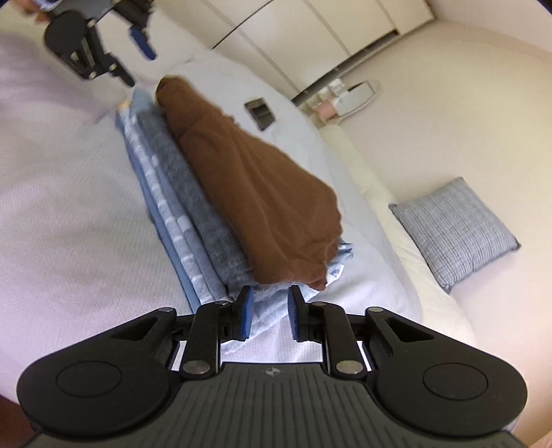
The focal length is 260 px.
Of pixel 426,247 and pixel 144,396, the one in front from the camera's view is pixel 144,396.
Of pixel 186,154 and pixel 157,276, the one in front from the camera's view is pixel 157,276.
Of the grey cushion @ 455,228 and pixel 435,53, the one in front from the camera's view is the grey cushion @ 455,228.
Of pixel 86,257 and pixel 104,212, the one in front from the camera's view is pixel 86,257.
